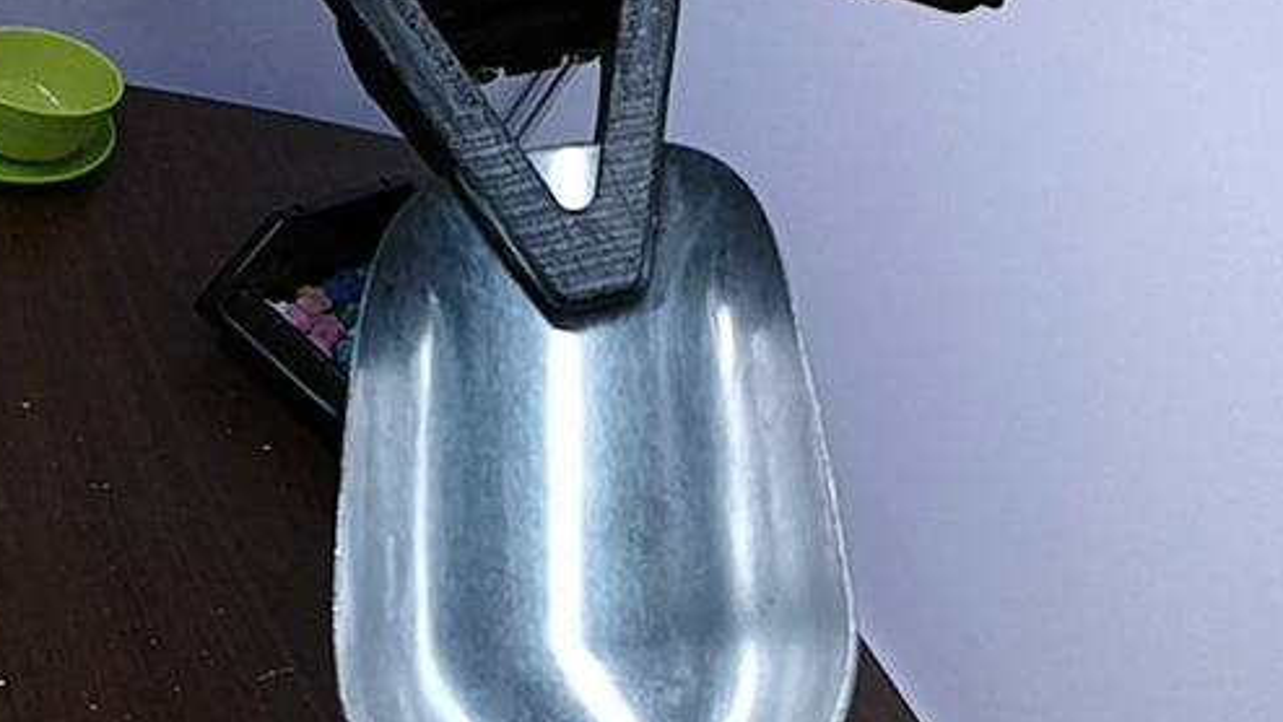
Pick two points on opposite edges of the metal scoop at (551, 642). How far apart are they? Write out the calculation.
Physical size ≈ 6.7 cm
Endpoints: (341, 675), (846, 597)
Apparent size = sqrt((846 - 341)^2 + (675 - 597)^2) = 511 px
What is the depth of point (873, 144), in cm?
66.2
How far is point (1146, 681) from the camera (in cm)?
54.5
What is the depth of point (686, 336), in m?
0.14
